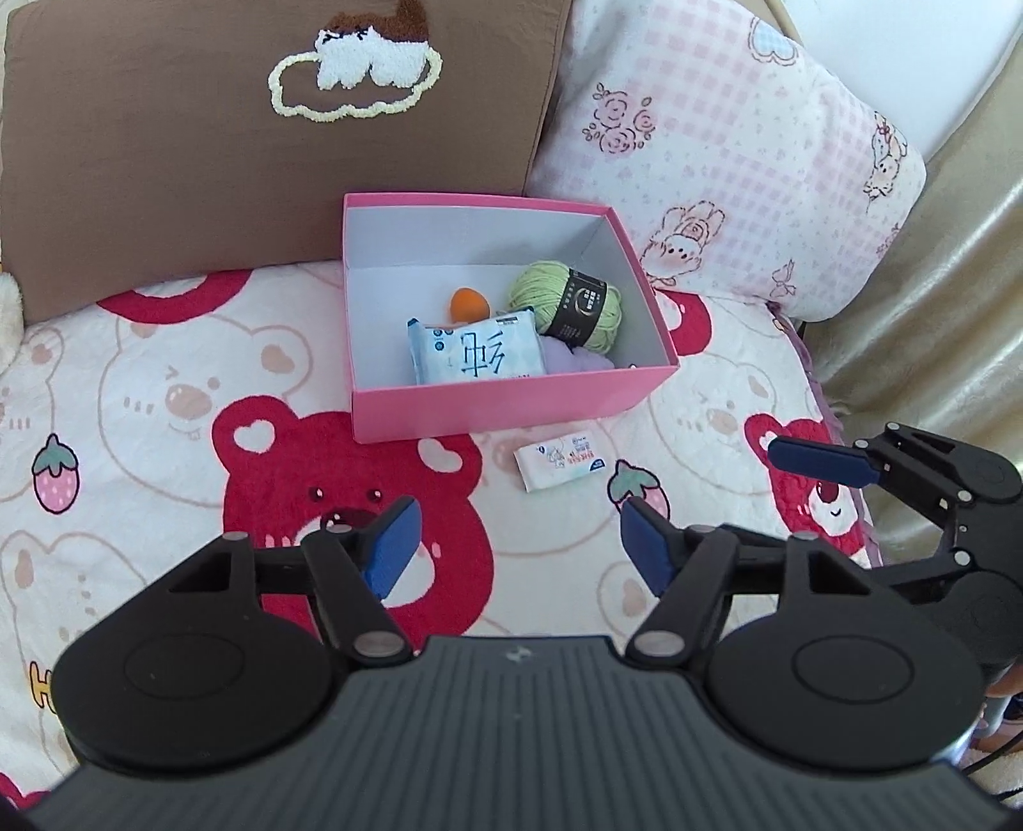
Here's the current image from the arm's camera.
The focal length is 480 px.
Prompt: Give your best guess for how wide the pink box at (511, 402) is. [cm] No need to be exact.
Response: I'd say 31 centimetres.

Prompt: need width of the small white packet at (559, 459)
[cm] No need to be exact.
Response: It's about 4 centimetres across.

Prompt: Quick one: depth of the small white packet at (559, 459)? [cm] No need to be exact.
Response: Its depth is about 44 centimetres.

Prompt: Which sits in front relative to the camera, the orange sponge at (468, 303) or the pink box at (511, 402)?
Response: The pink box is closer to the camera.

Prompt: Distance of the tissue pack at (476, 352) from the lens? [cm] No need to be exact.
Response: Around 42 centimetres.

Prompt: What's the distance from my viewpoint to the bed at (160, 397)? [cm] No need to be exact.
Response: 36 centimetres, roughly.

